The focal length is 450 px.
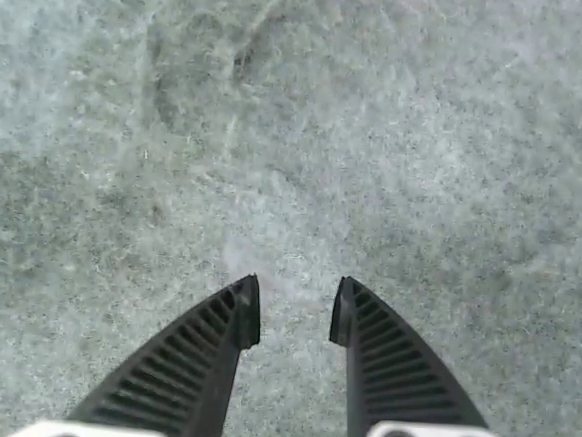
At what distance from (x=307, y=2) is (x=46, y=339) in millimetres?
201

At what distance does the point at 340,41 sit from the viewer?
0.219m

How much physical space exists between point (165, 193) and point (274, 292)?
6.9 centimetres

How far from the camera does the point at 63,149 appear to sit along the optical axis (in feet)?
0.702

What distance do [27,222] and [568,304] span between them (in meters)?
0.257

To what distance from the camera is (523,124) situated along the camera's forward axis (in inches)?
8.55

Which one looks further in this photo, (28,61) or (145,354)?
(28,61)

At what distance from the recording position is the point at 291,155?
0.215m

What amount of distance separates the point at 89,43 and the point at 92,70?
13 millimetres

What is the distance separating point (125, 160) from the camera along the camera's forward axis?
0.701 ft

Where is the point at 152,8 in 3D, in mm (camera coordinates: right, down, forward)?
(-67, -101, 219)

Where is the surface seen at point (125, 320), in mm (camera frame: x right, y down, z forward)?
(-77, 47, 210)

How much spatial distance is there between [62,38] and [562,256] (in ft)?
0.853

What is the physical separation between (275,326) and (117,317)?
73mm

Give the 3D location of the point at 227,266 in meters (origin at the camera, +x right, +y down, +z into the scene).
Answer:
(-0.030, 0.023, 0.212)

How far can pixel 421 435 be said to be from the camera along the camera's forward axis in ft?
0.245

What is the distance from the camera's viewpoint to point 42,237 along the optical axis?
0.695ft

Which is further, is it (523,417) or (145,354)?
(523,417)

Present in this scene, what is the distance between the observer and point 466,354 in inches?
8.25

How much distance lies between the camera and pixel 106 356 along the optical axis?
209 mm

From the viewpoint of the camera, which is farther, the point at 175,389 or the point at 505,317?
the point at 505,317
